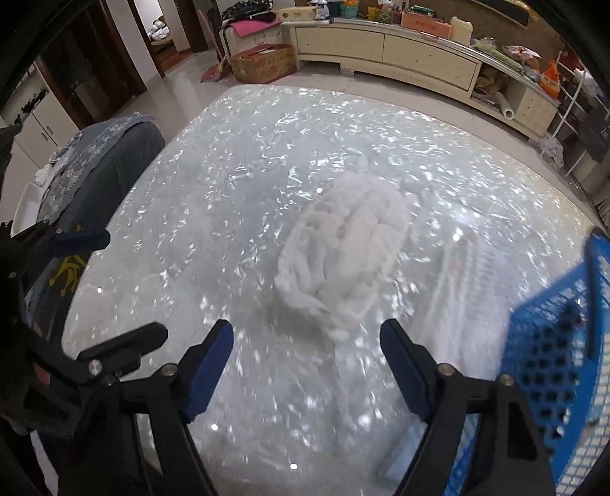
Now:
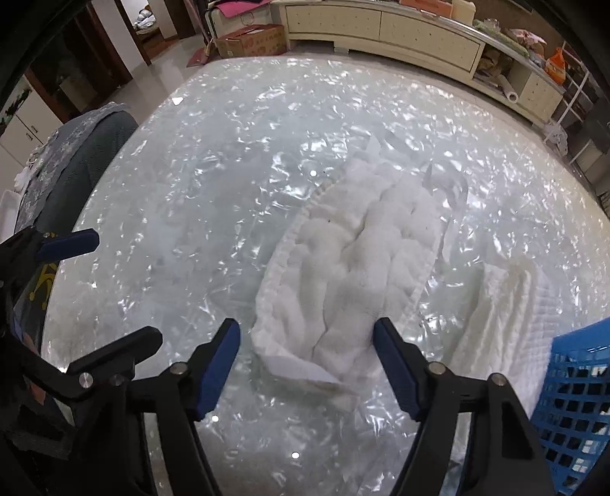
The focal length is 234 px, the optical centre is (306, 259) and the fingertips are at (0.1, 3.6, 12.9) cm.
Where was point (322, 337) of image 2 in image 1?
[322, 284]
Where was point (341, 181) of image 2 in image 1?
[337, 186]
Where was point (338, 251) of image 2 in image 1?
[333, 230]
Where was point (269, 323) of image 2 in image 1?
[286, 274]
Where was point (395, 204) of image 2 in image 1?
[375, 201]
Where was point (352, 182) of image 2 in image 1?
[344, 186]
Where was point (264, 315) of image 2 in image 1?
[283, 269]
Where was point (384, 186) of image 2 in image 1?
[367, 189]
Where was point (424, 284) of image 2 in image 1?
[397, 257]
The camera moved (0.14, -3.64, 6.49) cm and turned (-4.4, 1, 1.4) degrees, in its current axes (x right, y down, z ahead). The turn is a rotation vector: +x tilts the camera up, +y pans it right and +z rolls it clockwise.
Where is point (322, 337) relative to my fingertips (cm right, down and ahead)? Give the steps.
Same point in image 1: (322, 284)
Lens distortion: small
Corrected for the turn = (322, 284) rotated by (4.4, -1, -1.4) degrees = (318, 266)
Parallax in y = 266 - 337 = -71 px
Pixels from centre = 266 - 259 = 7 px
Depth = (focal length * move down - pixels from centre * move ahead) / parallax = (234 * (-3.64) - 7 * 6.49) / (-71) = (-851.76 - 45.43) / (-71) = -897.19 / (-71) = 12.6 cm
Right of the camera ≈ 0.9 cm
Down from the camera ≈ 4.4 cm
Offset = (right, down, depth) - fingertips = (0.9, 4.4, 12.6) - (0.1, 3.6, 12.9) = (0.8, 0.8, -0.3) cm
Between the fingers? yes
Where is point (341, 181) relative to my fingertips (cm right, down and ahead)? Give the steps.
Same point in image 1: (337, 186)
Lens distortion: small
Corrected for the turn = (337, 186) rotated by (4.4, -1, -1.4) degrees = (332, 165)
Parallax in y = 165 - 181 = -16 px
Pixels from centre = 165 - 259 = -94 px
Depth = (focal length * move down - pixels from centre * move ahead) / parallax = (234 * (-3.64) - (-94) * 6.49) / (-16) = (-851.76 - (-610.06)) / (-16) = -241.7 / (-16) = 15.1 cm
Right of the camera ≈ 2.3 cm
Down from the camera ≈ -5.3 cm
Offset = (right, down, depth) - fingertips = (2.3, -5.3, 15.1) - (0.1, 3.6, 12.9) = (2.2, -8.9, 2.2) cm
Between the fingers? no
